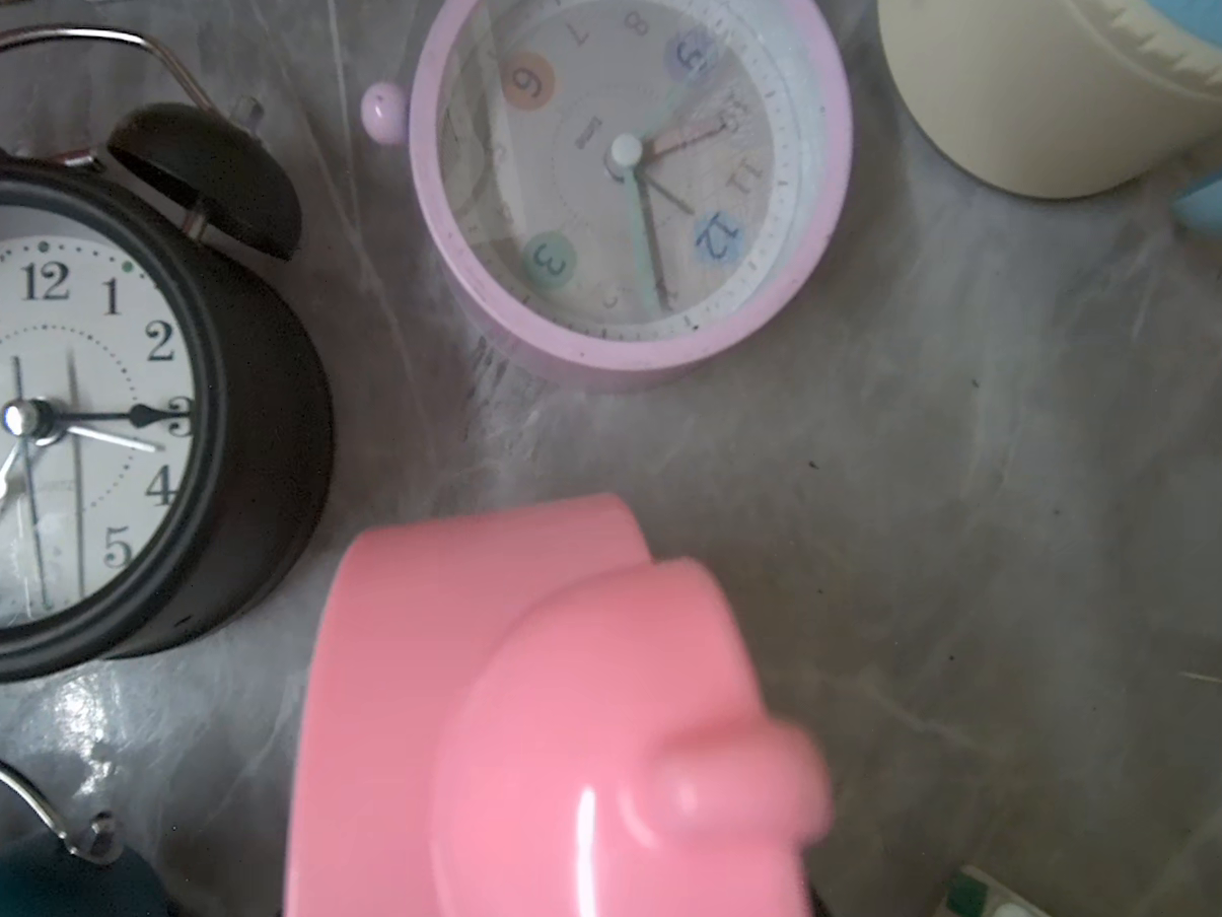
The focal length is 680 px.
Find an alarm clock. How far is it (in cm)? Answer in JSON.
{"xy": [620, 122], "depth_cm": 13.9}
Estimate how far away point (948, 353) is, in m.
0.163
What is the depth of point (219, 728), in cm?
15.8
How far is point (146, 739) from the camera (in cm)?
15.7
